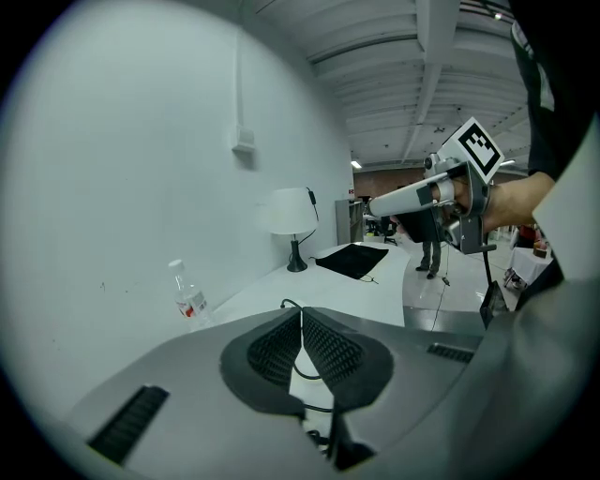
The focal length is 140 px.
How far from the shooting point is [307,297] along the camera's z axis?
1.474 ft

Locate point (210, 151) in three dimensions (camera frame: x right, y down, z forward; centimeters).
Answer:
(-29.4, -29.6, 37.3)

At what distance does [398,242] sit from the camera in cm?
341.0

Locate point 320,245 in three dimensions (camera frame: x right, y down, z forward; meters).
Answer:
(0.154, 0.030, 1.079)

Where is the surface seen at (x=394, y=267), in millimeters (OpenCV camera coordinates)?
(406, 114, 540)

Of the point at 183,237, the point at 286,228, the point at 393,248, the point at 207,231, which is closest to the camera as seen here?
the point at 183,237

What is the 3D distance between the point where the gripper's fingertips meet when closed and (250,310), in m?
0.376

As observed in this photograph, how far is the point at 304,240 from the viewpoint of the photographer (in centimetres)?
87.2

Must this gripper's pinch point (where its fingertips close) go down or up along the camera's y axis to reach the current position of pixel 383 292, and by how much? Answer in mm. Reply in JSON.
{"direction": "down", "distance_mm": 115}

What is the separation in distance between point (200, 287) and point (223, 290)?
8.7 cm

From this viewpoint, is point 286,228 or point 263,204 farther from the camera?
point 263,204

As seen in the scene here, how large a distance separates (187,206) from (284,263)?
51.2 centimetres

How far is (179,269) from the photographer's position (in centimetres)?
23.9

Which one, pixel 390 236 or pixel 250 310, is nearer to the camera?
pixel 250 310

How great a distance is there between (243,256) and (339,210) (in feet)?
3.472

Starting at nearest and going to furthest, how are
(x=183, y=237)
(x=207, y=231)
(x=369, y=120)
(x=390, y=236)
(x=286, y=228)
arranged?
(x=183, y=237)
(x=207, y=231)
(x=286, y=228)
(x=369, y=120)
(x=390, y=236)

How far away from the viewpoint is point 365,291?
436 millimetres

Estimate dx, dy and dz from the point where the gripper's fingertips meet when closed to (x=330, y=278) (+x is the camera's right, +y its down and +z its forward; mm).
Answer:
(112, 95, 431)

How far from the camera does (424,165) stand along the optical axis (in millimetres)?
3757

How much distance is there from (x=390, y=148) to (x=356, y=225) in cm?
363.8

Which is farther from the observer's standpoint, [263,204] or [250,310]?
[263,204]

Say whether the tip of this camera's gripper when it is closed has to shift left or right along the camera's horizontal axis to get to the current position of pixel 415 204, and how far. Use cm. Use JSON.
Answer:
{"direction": "right", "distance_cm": 12.5}

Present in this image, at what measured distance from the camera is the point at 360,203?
178.0 cm

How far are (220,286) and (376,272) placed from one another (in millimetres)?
597

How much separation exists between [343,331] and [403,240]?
14.676 feet

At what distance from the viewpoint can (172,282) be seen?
314 mm

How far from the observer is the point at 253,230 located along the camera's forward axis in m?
0.557
